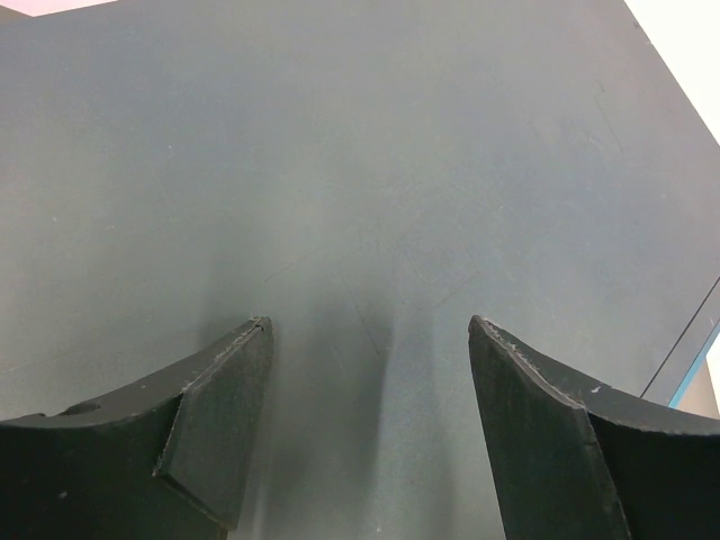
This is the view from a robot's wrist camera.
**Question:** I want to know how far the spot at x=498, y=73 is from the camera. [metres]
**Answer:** 0.241 m.

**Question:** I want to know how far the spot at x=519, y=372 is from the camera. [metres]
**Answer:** 0.098 m.

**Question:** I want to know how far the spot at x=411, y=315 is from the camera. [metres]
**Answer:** 0.179 m.

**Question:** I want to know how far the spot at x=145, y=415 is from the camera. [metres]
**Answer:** 0.070 m.

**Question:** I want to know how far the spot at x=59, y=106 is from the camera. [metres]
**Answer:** 0.144 m.

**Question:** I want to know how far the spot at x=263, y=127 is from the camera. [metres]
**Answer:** 0.173 m.

